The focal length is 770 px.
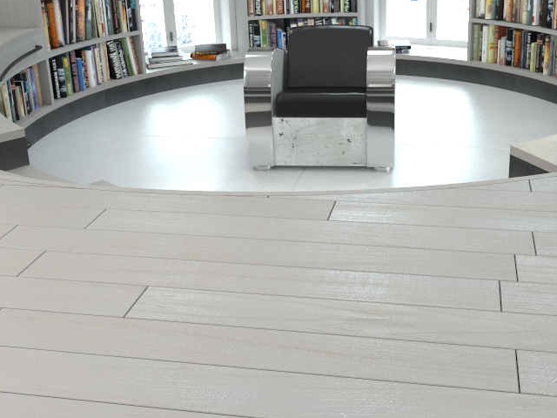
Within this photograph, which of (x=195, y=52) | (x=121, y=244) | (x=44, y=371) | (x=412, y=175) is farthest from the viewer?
(x=195, y=52)

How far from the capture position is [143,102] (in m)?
5.81

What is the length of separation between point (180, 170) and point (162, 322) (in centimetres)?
288

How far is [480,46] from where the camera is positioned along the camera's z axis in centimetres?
585

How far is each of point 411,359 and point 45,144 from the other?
399 centimetres

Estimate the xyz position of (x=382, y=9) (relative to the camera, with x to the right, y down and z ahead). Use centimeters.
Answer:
(91, -175, 661)

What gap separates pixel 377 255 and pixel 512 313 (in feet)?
1.21

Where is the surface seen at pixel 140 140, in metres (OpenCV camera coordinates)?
(-0.88, -0.44, 4.95)

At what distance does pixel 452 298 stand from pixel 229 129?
11.9 feet

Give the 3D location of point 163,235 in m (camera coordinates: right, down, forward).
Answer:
(-0.29, 0.07, 1.97)

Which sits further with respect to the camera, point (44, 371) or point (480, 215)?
point (480, 215)

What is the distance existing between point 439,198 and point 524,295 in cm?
54

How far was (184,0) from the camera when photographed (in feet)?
80.3

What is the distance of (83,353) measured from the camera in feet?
4.96

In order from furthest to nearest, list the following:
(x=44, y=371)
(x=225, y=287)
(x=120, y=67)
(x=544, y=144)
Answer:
(x=120, y=67), (x=544, y=144), (x=225, y=287), (x=44, y=371)

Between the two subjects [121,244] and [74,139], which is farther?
[74,139]

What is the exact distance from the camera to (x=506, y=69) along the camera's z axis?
5.67 meters

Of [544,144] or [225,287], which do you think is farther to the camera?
[544,144]

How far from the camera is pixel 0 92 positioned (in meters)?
4.64

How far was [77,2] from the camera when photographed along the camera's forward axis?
5.33m

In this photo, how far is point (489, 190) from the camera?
7.04ft

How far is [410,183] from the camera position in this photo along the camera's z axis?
408 centimetres

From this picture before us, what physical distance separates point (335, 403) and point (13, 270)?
892 mm
